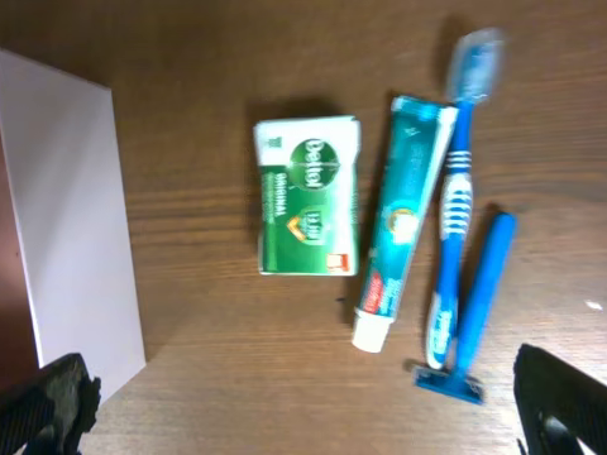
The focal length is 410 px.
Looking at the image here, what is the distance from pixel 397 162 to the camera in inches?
9.23

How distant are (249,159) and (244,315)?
0.102 m

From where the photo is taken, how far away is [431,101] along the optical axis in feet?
0.784

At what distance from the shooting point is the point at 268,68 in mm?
252

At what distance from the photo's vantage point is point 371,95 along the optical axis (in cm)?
24.6

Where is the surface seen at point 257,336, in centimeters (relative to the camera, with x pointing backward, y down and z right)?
(-27.1, 7.2, -3.1)

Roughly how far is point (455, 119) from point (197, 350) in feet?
0.718

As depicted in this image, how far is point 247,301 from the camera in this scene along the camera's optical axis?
26.9cm

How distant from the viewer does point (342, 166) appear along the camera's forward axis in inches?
8.82

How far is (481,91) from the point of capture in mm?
221

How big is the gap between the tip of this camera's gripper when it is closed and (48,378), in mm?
48

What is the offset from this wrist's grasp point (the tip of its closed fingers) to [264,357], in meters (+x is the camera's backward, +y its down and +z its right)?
(-0.176, 0.051, -0.021)

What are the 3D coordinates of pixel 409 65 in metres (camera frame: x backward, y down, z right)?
(-0.242, -0.095, 0.062)

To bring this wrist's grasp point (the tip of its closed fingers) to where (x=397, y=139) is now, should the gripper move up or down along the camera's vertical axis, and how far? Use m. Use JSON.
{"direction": "up", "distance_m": 0.084}

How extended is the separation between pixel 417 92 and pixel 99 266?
8.43 inches

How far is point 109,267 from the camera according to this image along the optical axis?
0.249 metres

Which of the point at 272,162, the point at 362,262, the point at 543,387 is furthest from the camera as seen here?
the point at 362,262

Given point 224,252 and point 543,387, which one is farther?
point 224,252

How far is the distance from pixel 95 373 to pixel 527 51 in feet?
0.856

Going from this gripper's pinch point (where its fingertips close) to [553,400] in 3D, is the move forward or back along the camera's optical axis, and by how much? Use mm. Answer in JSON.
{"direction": "back", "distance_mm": 22}

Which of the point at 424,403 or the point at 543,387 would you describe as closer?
the point at 543,387

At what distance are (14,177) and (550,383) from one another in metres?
0.212

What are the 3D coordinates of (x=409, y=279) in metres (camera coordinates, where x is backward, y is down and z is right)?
(-0.254, 0.032, 0.064)

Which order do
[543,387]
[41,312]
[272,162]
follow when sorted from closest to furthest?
[543,387], [41,312], [272,162]

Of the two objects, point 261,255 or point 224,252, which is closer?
point 261,255

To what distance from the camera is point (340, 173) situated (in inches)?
8.83

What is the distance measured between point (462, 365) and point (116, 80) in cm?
28.1
